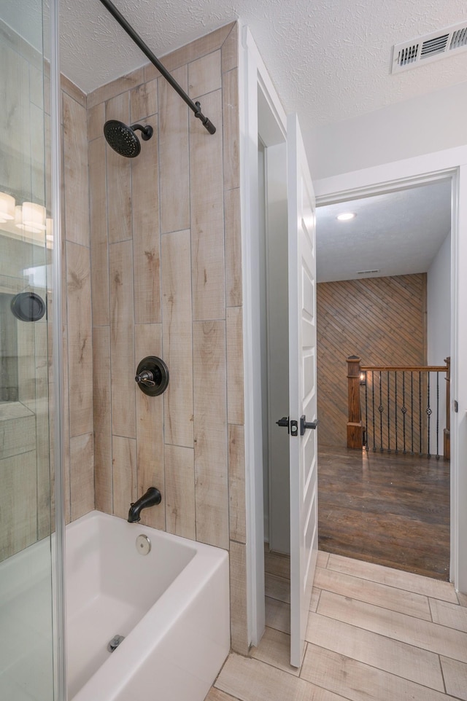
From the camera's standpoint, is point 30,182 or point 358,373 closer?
point 30,182

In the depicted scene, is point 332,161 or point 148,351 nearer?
point 148,351

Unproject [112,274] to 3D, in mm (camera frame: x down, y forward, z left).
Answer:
(-361, 1608, 571)

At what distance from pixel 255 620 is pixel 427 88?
255cm

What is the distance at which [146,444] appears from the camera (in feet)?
5.05

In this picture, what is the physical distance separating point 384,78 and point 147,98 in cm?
109

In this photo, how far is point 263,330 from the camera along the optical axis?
2080 millimetres

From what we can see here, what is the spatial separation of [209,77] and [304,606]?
2150 mm

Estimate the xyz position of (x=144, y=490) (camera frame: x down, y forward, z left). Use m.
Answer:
(0.64, 1.55, 0.41)

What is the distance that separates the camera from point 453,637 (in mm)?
1432

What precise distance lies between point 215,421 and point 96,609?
1.00 m

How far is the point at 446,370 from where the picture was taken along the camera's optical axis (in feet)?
12.4

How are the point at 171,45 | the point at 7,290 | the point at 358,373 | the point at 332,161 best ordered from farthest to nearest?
the point at 358,373, the point at 332,161, the point at 171,45, the point at 7,290

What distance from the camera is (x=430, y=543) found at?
2.15m

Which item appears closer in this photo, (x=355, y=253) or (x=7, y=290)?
(x=7, y=290)

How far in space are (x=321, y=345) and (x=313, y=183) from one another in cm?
475

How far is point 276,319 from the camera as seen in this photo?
6.64 ft

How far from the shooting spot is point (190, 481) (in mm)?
1435

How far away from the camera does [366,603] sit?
163 cm

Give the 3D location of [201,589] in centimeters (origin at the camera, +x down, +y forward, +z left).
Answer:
(81, 114, 11)

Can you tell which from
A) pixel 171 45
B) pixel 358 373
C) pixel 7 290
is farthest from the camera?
pixel 358 373

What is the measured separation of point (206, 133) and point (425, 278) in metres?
5.49

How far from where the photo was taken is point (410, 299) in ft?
19.0
